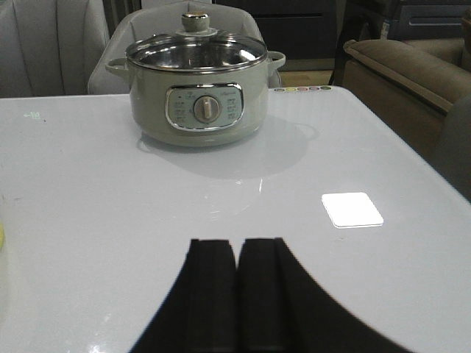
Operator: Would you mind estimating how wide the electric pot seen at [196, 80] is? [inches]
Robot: 10.1 inches.
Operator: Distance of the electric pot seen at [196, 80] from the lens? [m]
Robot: 0.529 meters.
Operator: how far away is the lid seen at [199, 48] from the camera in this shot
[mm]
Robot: 603 millimeters.
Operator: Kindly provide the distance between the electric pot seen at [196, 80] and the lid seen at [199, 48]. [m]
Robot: 0.103 meters.
